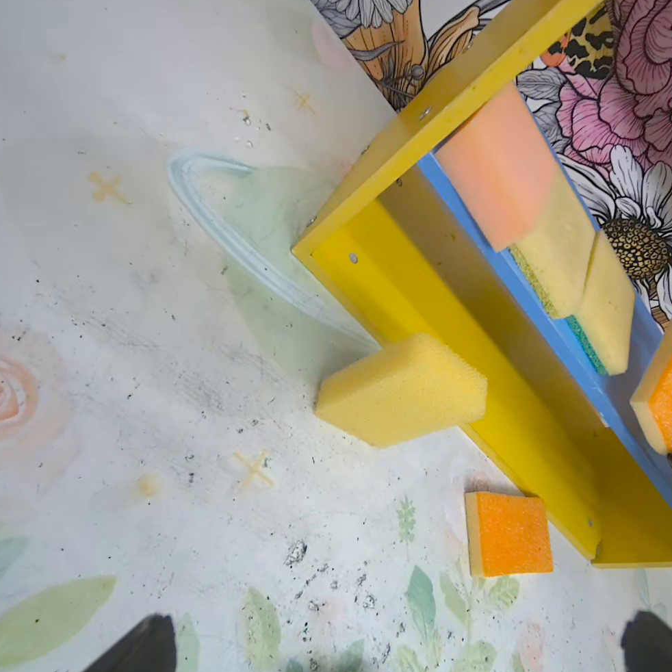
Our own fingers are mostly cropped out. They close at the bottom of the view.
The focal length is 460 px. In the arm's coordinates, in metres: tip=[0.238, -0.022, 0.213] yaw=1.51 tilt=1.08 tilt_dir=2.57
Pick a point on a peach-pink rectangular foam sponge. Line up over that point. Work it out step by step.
Peach-pink rectangular foam sponge: at (498, 160)
Where the gripper would land: (117, 619)
Offset right in the picture ≈ 0.109 m
Offset up in the picture ≈ 0.232 m
Picture right, in the arm's axes = (cos(yaw), sin(yaw)) = (cos(1.51), sin(1.51)) = (0.061, 0.998)
Picture up, in the arm's axes = (-sin(yaw), cos(yaw)) = (-0.998, 0.061)
Move = offset right × picture right + offset up × picture up = 0.109 × (0.061, 0.998) + 0.232 × (-0.998, 0.061) = (-0.225, 0.123) m
Target = tip + move = (0.238, -0.022) + (-0.225, 0.123) = (0.013, 0.101) m
Distance to move = √((-0.225)² + 0.123²) = 0.256 m
Lined up before the move (within 0.02 m)? 0.256 ≥ 0.02, so no
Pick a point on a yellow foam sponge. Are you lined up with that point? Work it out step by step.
Yellow foam sponge: at (412, 391)
Where the gripper would land: (117, 619)
Offset right in the picture ≈ 0.118 m
Offset up in the picture ≈ 0.120 m
Picture right, in the arm's axes = (cos(yaw), sin(yaw)) = (cos(1.51), sin(1.51)) = (0.061, 0.998)
Picture up, in the arm's axes = (-sin(yaw), cos(yaw)) = (-0.998, 0.061)
Move = offset right × picture right + offset up × picture up = 0.118 × (0.061, 0.998) + 0.120 × (-0.998, 0.061) = (-0.113, 0.125) m
Target = tip + move = (0.238, -0.022) + (-0.113, 0.125) = (0.125, 0.103) m
Distance to move = √((-0.113)² + 0.125²) = 0.169 m
Lined up (within 0.02 m)? 0.169 ≥ 0.02, so no
